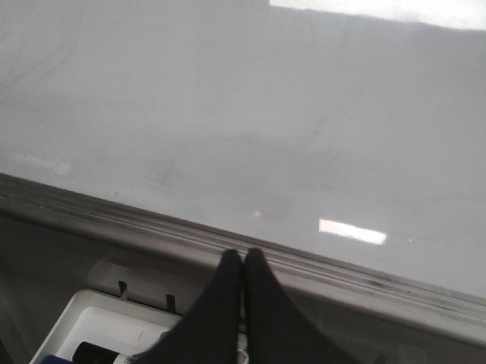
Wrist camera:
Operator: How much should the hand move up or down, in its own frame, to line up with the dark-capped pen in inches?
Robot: Down by 6.0 inches.
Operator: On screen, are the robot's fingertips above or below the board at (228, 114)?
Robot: Below.
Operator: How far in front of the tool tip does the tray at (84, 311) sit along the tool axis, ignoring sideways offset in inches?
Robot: 5.9 inches.
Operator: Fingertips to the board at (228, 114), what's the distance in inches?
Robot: 4.1 inches.
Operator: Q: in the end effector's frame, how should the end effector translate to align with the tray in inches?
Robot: Left by 5.1 inches, down by 5.5 inches.
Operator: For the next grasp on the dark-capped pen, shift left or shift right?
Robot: Left.
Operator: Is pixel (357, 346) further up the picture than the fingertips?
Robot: No.
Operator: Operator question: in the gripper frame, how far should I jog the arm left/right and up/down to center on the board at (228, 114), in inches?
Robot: Left by 0.3 inches, up by 1.2 inches.
